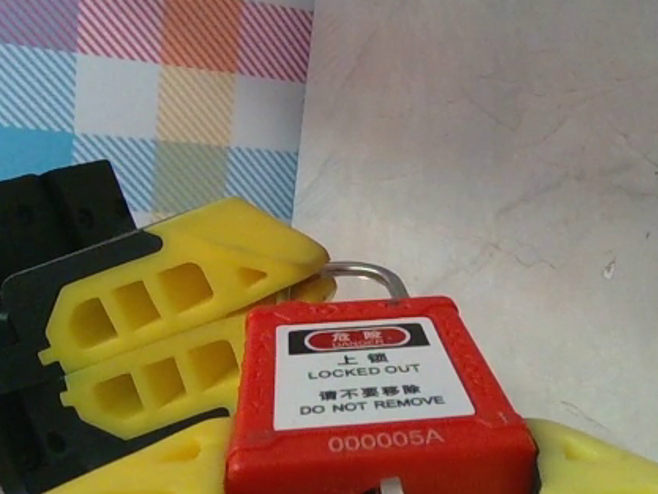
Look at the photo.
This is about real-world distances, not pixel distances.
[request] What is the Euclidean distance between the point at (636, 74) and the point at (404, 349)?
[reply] 22.3cm.
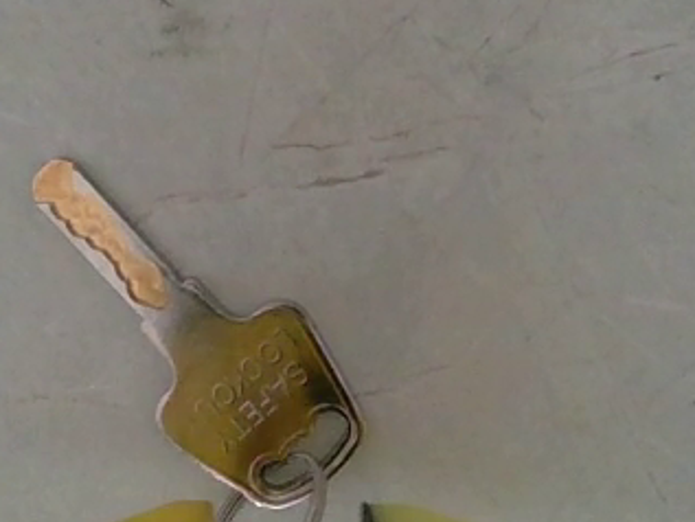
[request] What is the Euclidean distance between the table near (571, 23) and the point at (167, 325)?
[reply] 6.1cm.
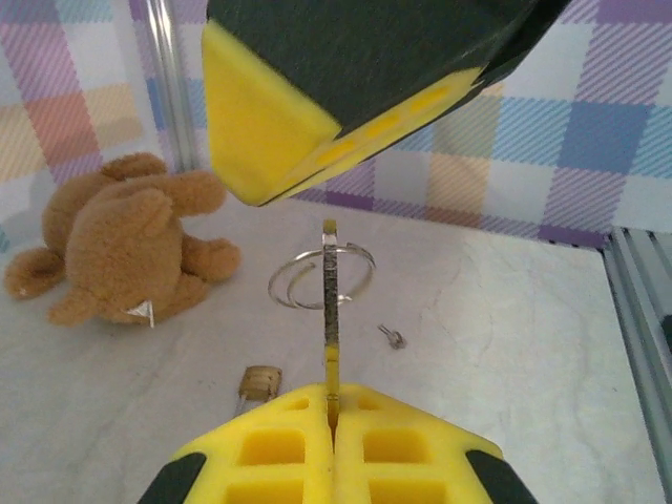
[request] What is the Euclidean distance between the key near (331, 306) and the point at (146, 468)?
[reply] 26.7cm.
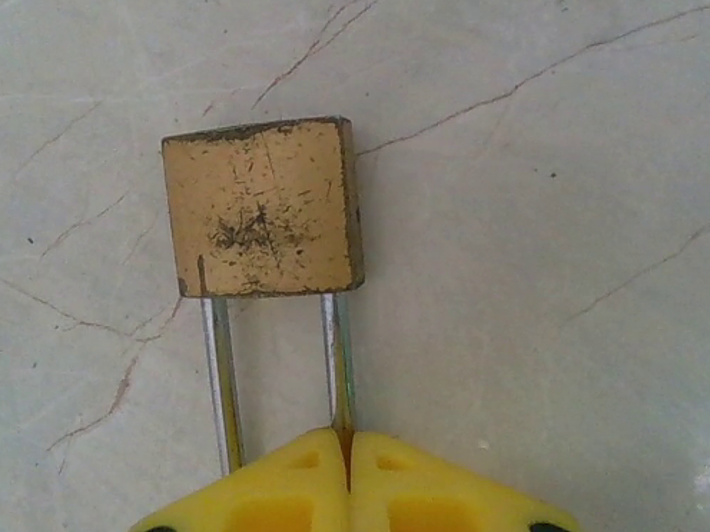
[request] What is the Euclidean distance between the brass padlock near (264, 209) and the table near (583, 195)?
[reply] 4.7cm.
